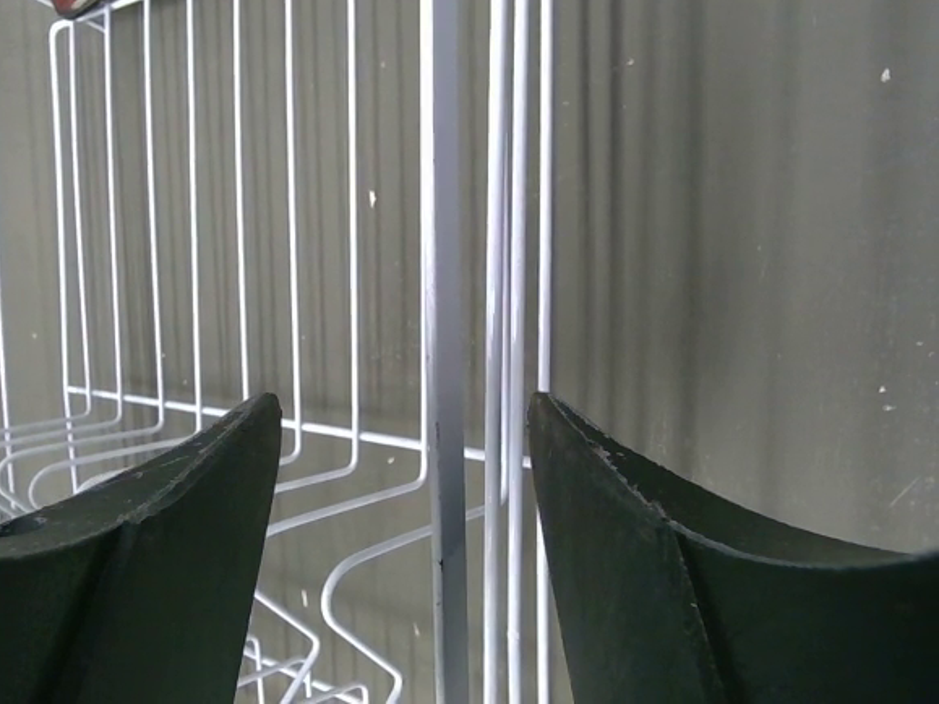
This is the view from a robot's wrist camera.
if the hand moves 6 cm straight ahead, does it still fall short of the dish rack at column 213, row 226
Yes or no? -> yes
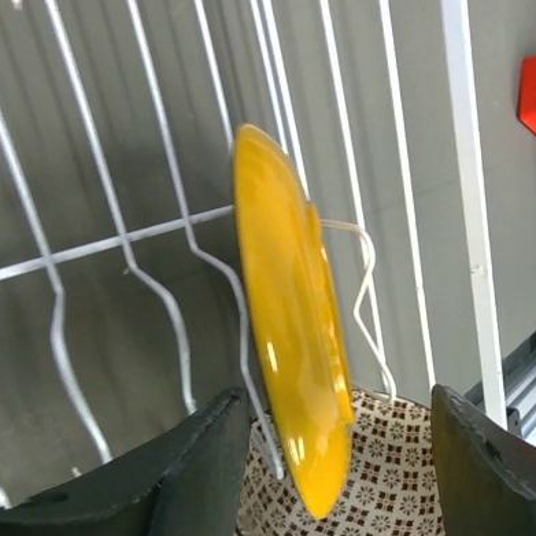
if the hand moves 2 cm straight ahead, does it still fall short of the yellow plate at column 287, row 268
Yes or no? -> yes
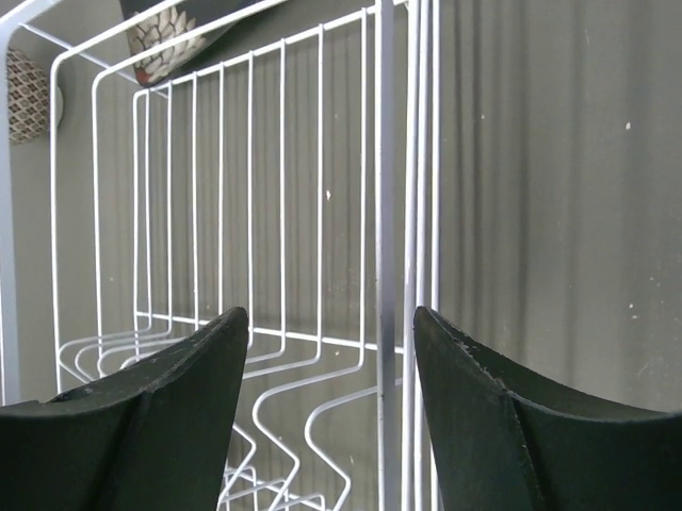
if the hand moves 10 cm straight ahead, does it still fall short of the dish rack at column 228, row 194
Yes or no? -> yes
